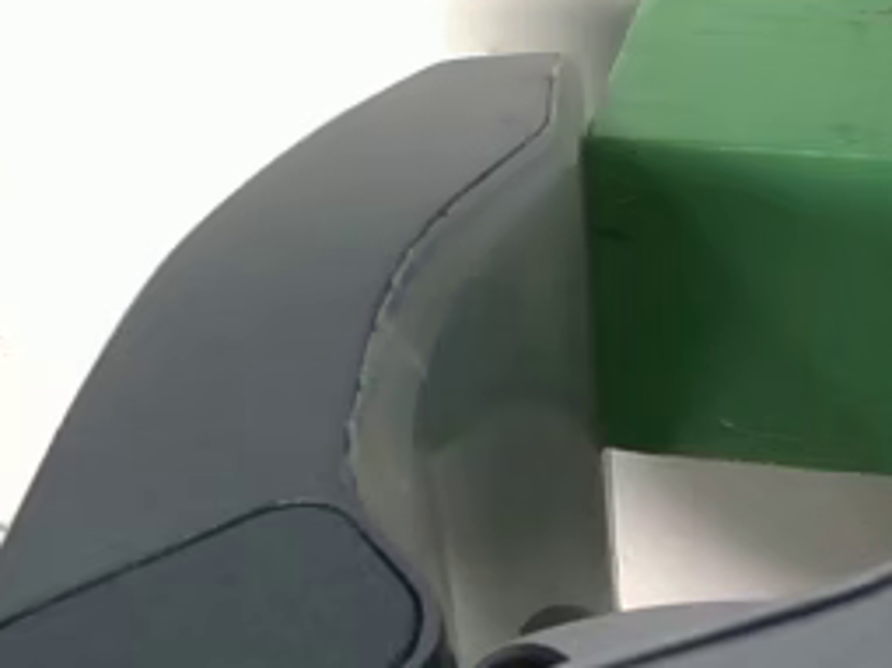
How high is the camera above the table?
It's 0.146 m up.

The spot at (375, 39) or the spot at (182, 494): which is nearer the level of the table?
It's the spot at (375, 39).

